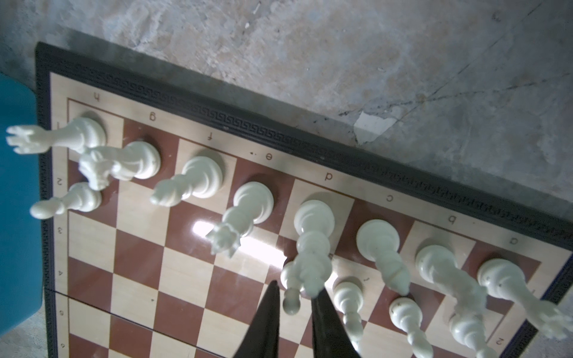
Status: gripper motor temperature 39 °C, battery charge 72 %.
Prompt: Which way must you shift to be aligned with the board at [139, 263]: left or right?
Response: left

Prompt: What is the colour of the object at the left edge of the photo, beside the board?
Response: The object at the left edge is blue.

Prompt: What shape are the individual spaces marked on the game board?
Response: The individual spaces on the board are square.

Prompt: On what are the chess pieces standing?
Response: On the chessboard.

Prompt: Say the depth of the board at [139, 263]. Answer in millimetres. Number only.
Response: 123

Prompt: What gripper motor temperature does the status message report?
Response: 39 °C.

